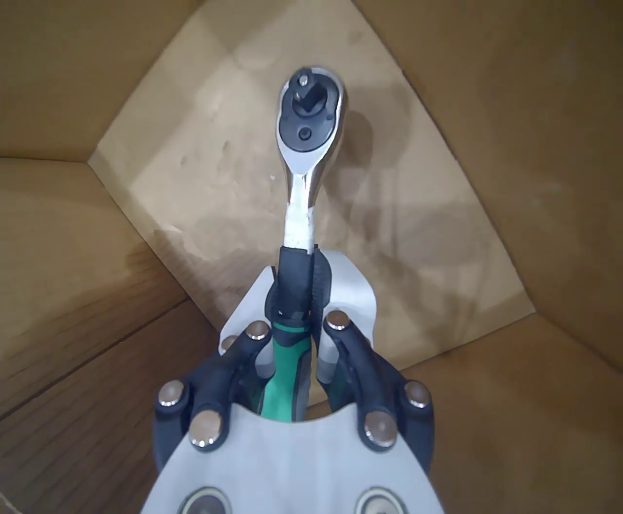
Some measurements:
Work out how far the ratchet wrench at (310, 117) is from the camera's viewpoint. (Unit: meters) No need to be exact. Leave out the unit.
0.09
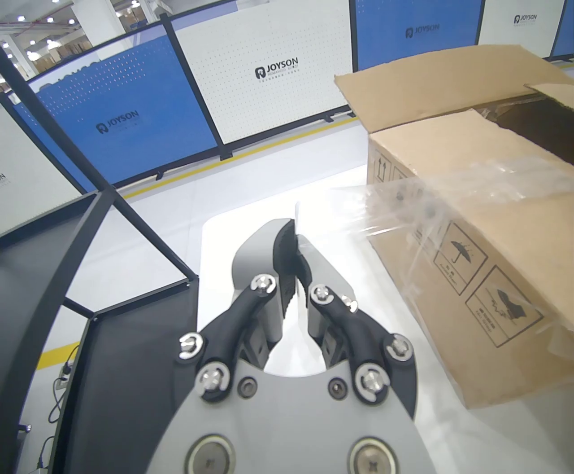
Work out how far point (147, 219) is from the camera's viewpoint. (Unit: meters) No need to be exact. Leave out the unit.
1.77
